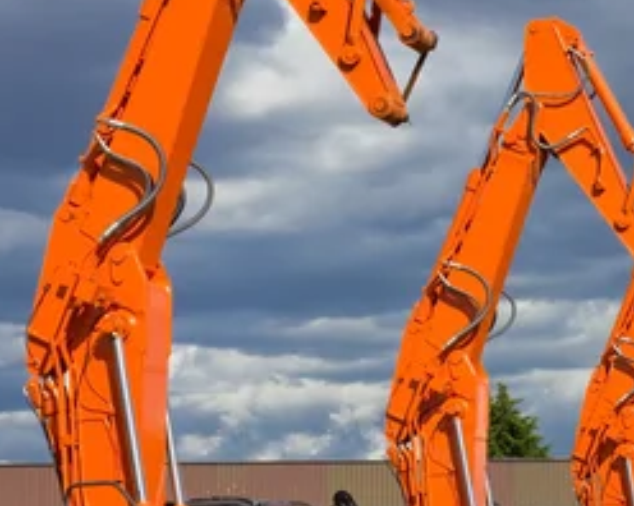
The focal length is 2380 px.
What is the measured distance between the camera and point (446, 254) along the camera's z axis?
2480cm

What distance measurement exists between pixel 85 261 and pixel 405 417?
7.25 meters

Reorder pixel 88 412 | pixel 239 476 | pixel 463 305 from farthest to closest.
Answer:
pixel 239 476
pixel 463 305
pixel 88 412

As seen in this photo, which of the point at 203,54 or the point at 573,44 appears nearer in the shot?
the point at 203,54

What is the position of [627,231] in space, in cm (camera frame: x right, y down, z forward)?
(350, -25, 2675)

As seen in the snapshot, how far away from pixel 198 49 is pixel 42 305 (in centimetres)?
217

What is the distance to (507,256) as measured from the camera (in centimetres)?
2478

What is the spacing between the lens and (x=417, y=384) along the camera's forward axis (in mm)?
23858

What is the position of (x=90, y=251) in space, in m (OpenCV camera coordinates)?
(-1.62, -0.01, 17.22)

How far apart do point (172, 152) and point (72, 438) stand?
7.16 feet

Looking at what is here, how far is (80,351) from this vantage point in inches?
675

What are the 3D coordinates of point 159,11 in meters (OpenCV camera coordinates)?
(-1.15, -1.77, 17.65)

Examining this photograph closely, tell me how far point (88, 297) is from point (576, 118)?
10.4 metres

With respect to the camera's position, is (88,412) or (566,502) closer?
(88,412)

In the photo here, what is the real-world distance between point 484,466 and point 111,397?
7.38 m

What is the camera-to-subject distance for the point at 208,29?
17.5m

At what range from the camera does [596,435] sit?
29.4 m

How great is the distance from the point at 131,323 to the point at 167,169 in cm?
117

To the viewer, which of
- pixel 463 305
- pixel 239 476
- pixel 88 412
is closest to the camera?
pixel 88 412

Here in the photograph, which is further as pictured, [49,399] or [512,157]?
[512,157]

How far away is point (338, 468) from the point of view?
213 ft

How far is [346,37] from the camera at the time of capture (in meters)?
16.9

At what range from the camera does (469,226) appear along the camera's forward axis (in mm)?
24979
